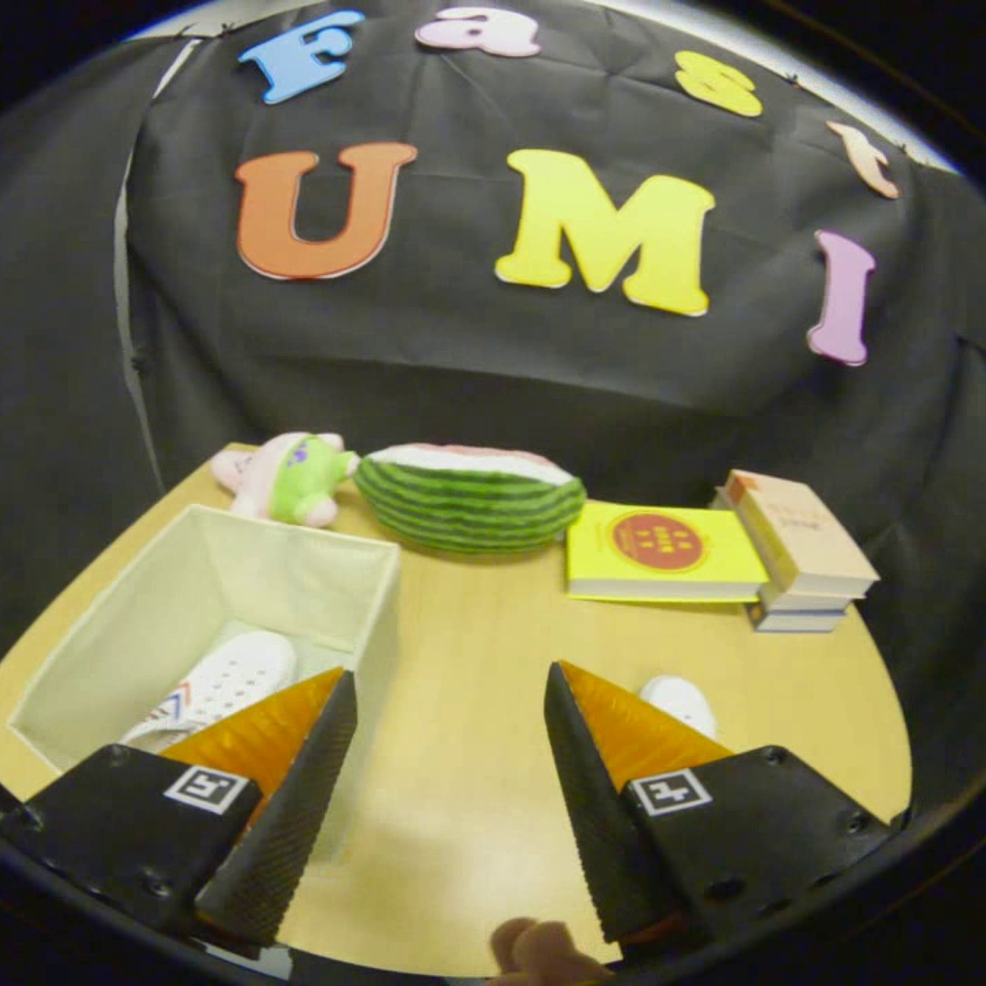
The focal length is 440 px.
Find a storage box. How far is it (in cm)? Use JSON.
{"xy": [230, 577], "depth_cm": 36.6}
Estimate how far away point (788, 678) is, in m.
0.382
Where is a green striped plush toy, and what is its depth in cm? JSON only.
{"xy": [474, 501], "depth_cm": 49.8}
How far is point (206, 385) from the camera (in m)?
0.784
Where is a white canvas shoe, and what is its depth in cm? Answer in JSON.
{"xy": [675, 696], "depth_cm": 35.0}
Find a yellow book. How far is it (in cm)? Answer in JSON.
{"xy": [651, 552], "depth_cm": 53.5}
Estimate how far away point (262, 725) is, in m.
0.100
